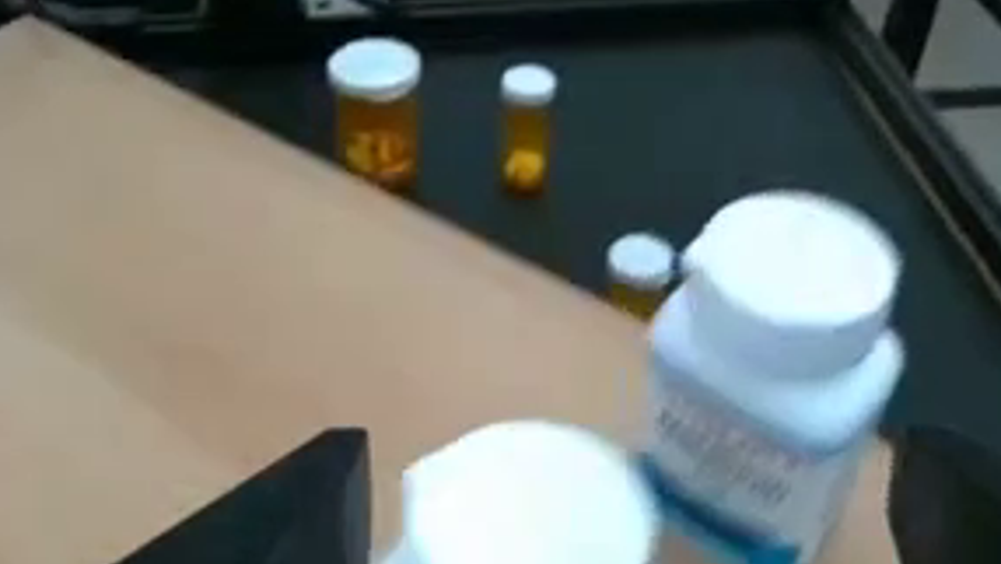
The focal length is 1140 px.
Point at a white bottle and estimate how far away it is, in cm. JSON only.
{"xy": [775, 341], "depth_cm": 21.7}
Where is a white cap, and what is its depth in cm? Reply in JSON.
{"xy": [369, 64], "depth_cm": 56.9}
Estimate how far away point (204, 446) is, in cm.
28.9
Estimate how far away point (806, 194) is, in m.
0.613
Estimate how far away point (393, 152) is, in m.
0.592
